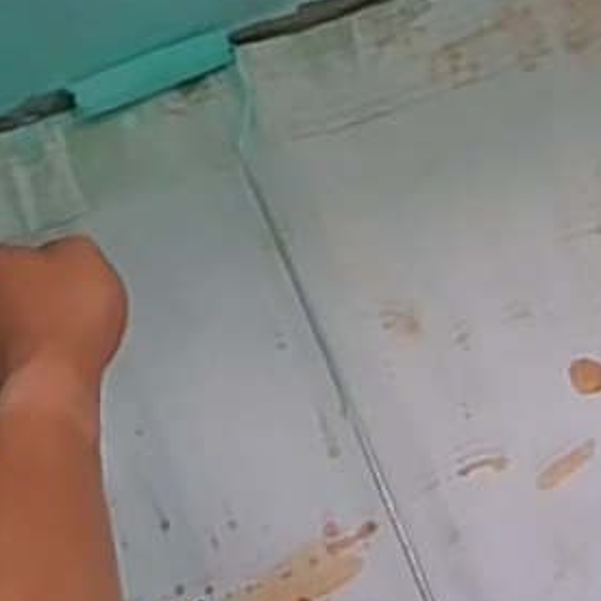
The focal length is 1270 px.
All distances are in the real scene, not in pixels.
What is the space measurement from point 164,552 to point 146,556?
0.010 meters

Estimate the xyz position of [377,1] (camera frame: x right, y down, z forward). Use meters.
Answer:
(0.053, -0.206, 0.877)

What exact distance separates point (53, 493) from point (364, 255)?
388 mm

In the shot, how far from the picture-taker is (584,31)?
0.856m

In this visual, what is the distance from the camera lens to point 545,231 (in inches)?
31.11

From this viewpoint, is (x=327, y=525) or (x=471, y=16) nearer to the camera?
(x=327, y=525)

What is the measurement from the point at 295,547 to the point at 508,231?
0.238 meters

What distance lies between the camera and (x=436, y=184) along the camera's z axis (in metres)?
0.798

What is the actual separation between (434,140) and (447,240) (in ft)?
0.224

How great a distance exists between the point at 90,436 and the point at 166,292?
0.336 meters

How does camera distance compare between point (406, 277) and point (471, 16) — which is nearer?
point (406, 277)

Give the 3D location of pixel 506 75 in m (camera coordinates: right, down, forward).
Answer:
(0.136, -0.149, 0.839)

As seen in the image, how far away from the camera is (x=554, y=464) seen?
734 mm

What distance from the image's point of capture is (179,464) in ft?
2.422

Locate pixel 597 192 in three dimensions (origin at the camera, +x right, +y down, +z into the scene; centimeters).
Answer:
(18.8, -6.8, 80.0)

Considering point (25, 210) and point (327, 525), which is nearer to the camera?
point (327, 525)

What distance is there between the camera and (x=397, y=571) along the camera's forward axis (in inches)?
27.82

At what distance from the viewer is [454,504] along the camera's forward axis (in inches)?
28.46

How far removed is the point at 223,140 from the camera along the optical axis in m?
0.828

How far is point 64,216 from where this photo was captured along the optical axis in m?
0.810

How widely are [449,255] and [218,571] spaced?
239mm
